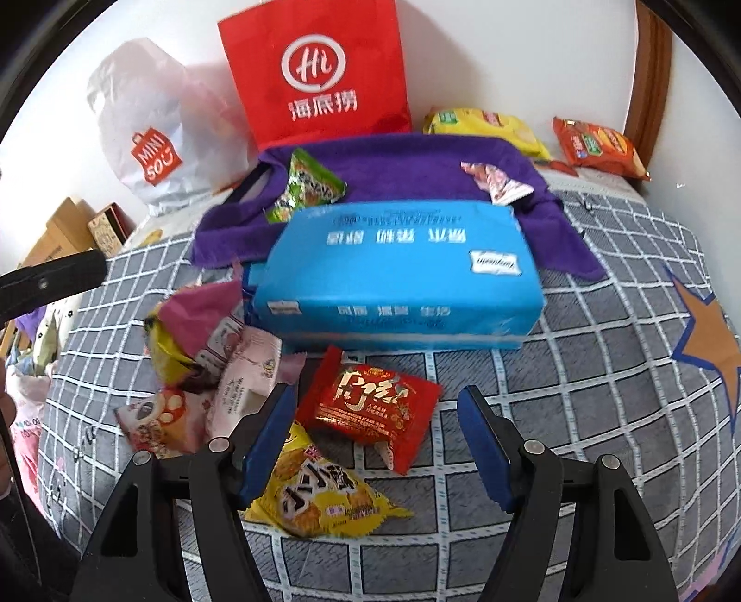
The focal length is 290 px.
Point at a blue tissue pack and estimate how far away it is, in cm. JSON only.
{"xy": [399, 274], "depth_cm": 13.9}
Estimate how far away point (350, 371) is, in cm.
15.3
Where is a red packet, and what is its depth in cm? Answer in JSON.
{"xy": [384, 408], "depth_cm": 13.5}
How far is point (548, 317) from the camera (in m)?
0.177
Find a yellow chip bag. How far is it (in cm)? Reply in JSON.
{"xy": [464, 122], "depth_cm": 31.9}
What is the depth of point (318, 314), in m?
0.147
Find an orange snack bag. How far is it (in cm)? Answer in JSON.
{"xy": [590, 145], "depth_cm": 29.8}
